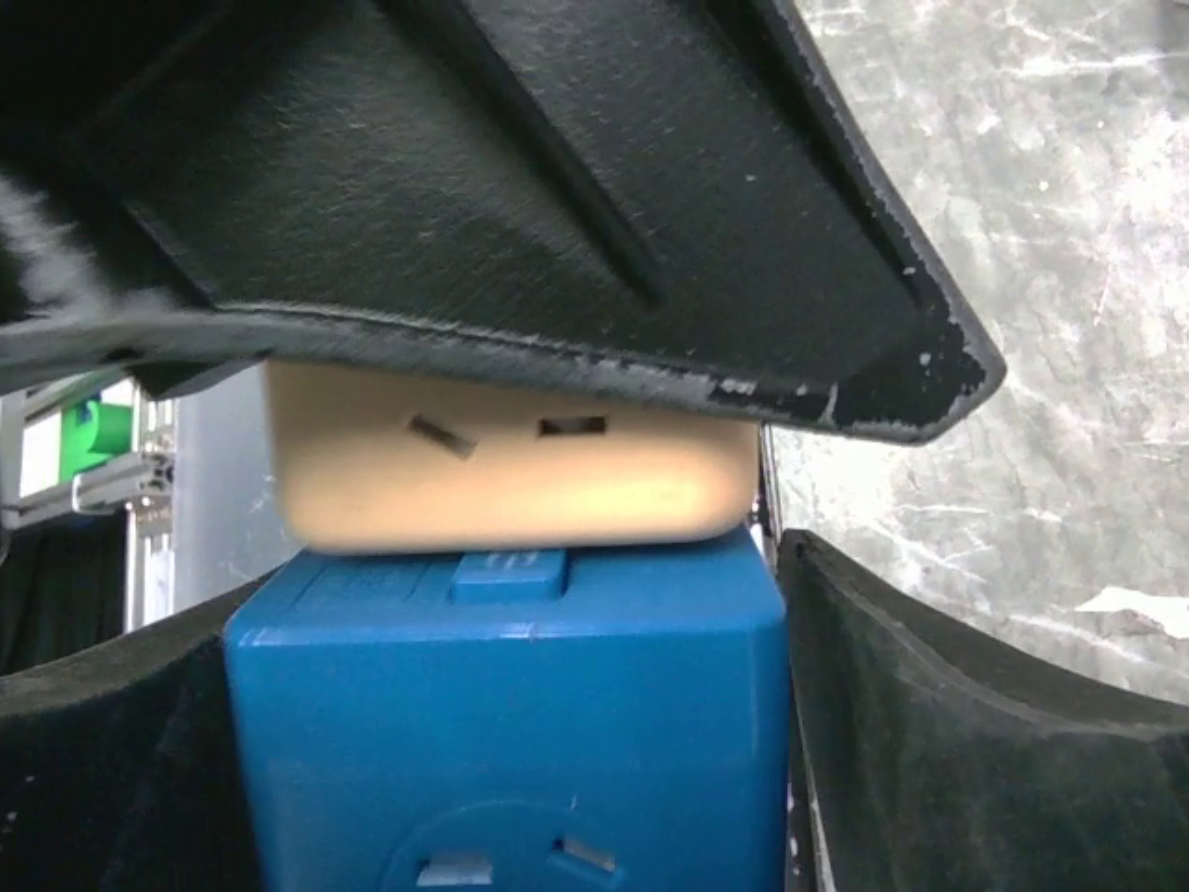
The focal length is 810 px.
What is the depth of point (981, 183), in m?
0.303
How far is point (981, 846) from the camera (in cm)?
6.9
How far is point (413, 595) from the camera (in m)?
0.089
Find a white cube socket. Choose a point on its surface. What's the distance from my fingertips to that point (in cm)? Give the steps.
Where the fingertips would meet: at (579, 543), depth ≈ 14.9 cm
White cube socket: at (424, 463), depth ≈ 8.9 cm
Ahead = object depth - fingertip depth = 8.9 - 14.9 = -6.0 cm
Right of the fingertips ≈ -1.5 cm
Down from the fingertips ≈ -1.6 cm
Straight-line distance = sqrt(ahead^2 + right^2 + down^2) = sqrt((-6.0)^2 + (-1.5)^2 + (-1.6)^2) = 6.4 cm
